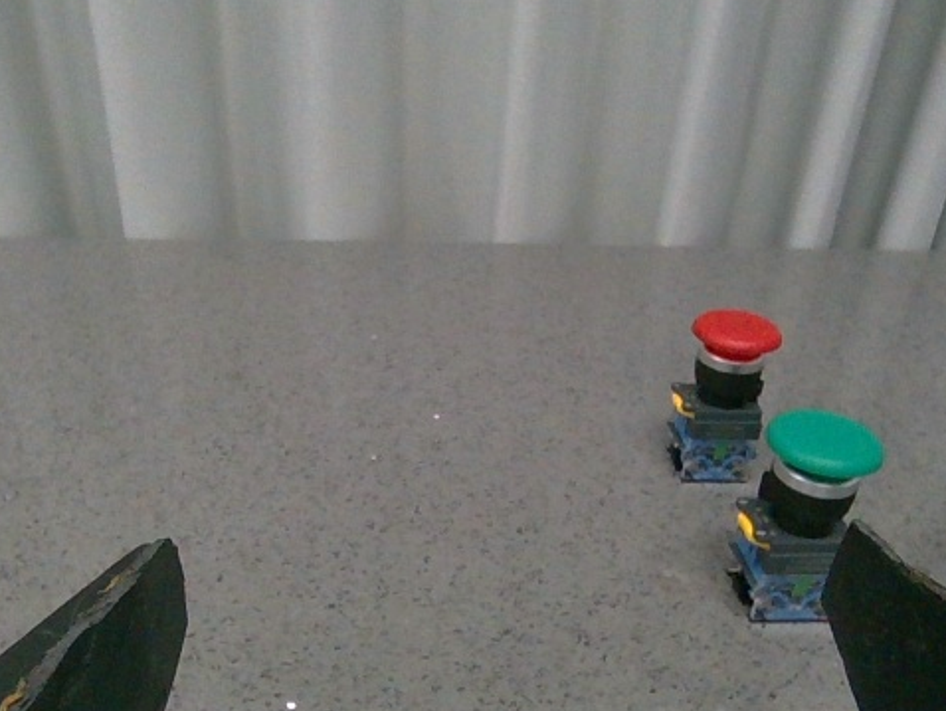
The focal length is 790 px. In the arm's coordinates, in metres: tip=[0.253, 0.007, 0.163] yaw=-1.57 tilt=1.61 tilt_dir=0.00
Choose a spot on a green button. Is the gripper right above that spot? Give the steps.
Green button: at (808, 509)
Where the gripper would land: below the picture
Offset right in the picture ≈ 0.129 m
Offset up in the picture ≈ 0.143 m
Picture right, in the arm's axes = (cos(yaw), sin(yaw)) = (cos(-1.57), sin(-1.57)) = (0.001, -1.000)
Picture up, in the arm's axes = (-sin(yaw), cos(yaw)) = (1.000, 0.001)
Move = offset right × picture right + offset up × picture up = 0.129 × (0.001, -1.000) + 0.143 × (1.000, 0.001) = (0.143, -0.129) m
New position = tip + move = (0.253, 0.007) + (0.143, -0.129) = (0.396, -0.122) m
Distance to move = √(0.143² + (-0.129)²) = 0.193 m
Lined up (within 0.02 m)? 0.193 ≥ 0.02, so no
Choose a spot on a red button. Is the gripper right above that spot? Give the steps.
Red button: at (723, 391)
Where the gripper would land: below the picture
Offset right in the picture ≈ 0.131 m
Offset up in the picture ≈ 0.235 m
Picture right, in the arm's axes = (cos(yaw), sin(yaw)) = (cos(-1.57), sin(-1.57)) = (0.001, -1.000)
Picture up, in the arm's axes = (-sin(yaw), cos(yaw)) = (1.000, 0.001)
Move = offset right × picture right + offset up × picture up = 0.131 × (0.001, -1.000) + 0.235 × (1.000, 0.001) = (0.235, -0.131) m
New position = tip + move = (0.253, 0.007) + (0.235, -0.131) = (0.488, -0.124) m
Distance to move = √(0.235² + (-0.131)²) = 0.269 m
Lined up (within 0.02 m)? 0.269 ≥ 0.02, so no
